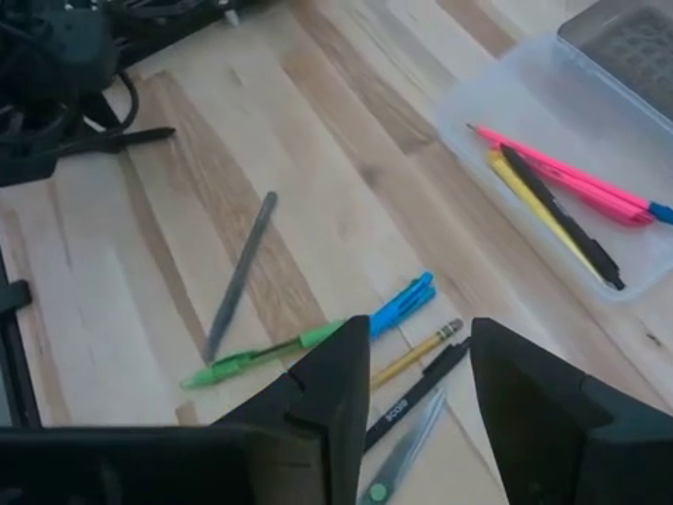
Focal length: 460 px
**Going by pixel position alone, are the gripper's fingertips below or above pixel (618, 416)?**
above

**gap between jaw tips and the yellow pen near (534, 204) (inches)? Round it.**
approx. 11 inches

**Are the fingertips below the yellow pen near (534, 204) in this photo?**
yes

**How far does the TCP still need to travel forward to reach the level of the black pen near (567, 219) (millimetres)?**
approx. 242 millimetres

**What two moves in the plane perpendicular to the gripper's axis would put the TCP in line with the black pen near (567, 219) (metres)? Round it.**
right: 0.14 metres, down: 0.04 metres

